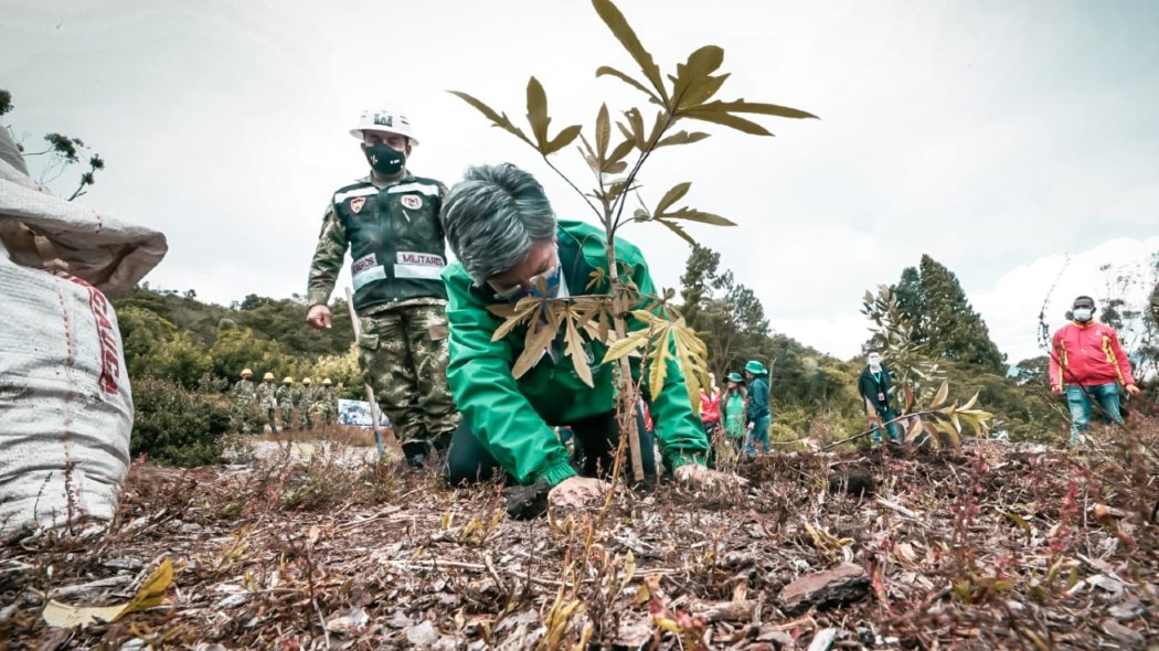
The Euclidean distance from the camouflage trousers seen at <410, 370> to the soldier in camouflage uniform seen at <393, 283> measures 45 centimeters.
Of the two, the spot at pixel <370, 236> and the spot at pixel <36, 471>, the farther is the spot at pixel <370, 236>.
The camera depth at the camouflage trousers is 341 centimeters.
The z-distance from the camera to the soldier in camouflage uniform seen at <393, 283> is 333 centimeters.
The estimated distance from the spot at pixel <464, 321> to the spot at pixel <370, 236> is 143 centimeters.
The distance between the camera and the spot at pixel <464, 321> comes out to 221 centimeters.
Relative to the camera, the spot at pixel <61, 367> sits at a depth of 182 centimeters.
